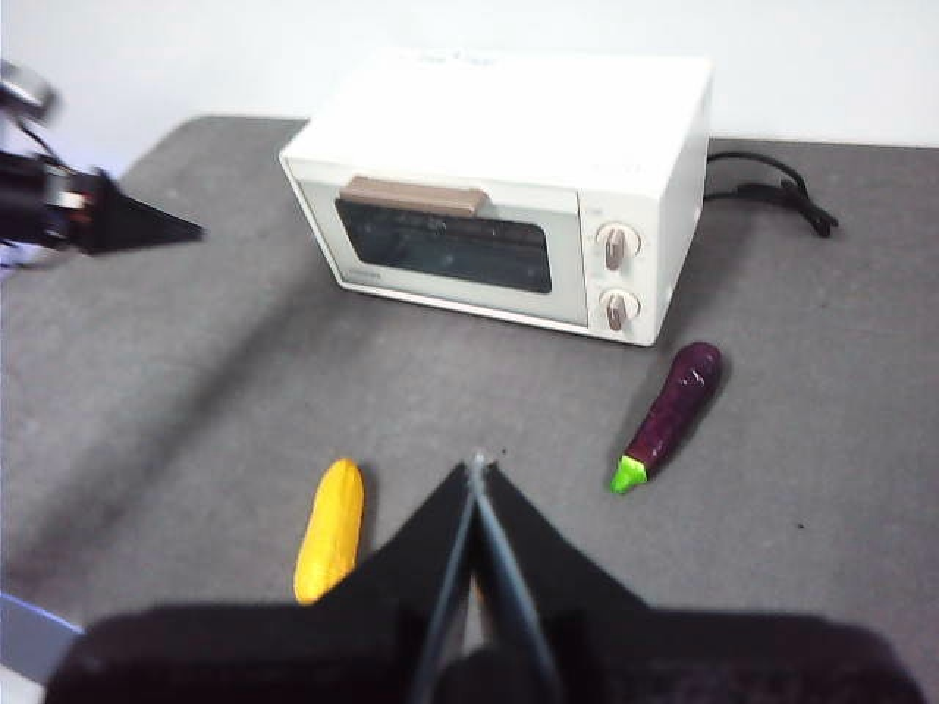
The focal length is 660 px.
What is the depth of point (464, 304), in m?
0.69
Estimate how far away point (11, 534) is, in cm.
62.9
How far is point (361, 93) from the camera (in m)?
0.67
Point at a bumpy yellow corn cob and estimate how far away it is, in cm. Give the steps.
Pixel: (330, 541)
Edge pixels: (307, 527), (358, 537)
Size in pixels = sqrt((358 - 307)^2 + (537 - 527)^2) = 52 px
Physical size ≈ 4.3 cm
Distance = focal length * physical size / size in pixels = 660 * 4.3 / 52 = 54.6 cm
